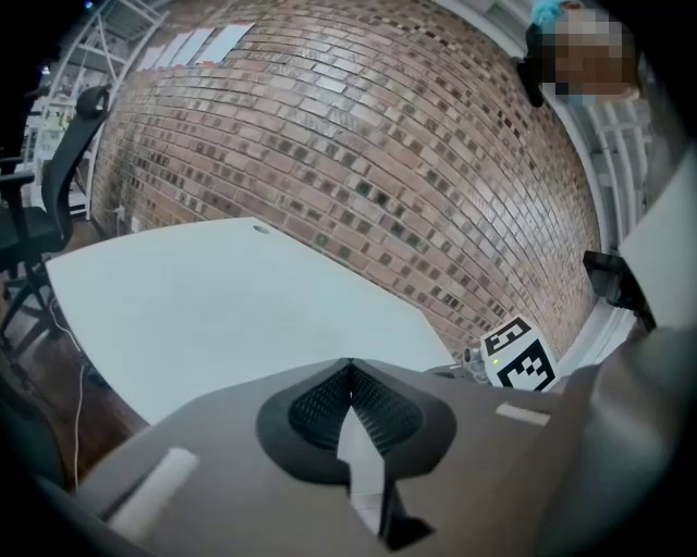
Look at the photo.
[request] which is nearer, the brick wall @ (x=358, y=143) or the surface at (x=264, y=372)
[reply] Comparing the brick wall @ (x=358, y=143) and the surface at (x=264, y=372), the smaller distance from the camera belongs to the surface at (x=264, y=372).
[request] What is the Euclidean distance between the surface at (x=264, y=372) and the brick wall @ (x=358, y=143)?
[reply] The brick wall @ (x=358, y=143) lies at a distance from the surface at (x=264, y=372) of about 26.9 in.
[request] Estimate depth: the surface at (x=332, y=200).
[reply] The camera is separated from the surface at (x=332, y=200) by 22.1 in.
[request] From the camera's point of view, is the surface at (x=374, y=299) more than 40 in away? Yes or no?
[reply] no
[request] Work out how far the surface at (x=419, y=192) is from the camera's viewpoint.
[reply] The surface at (x=419, y=192) sits 21.4 in from the camera.
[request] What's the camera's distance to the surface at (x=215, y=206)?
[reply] The distance from the camera to the surface at (x=215, y=206) is 21.7 in.
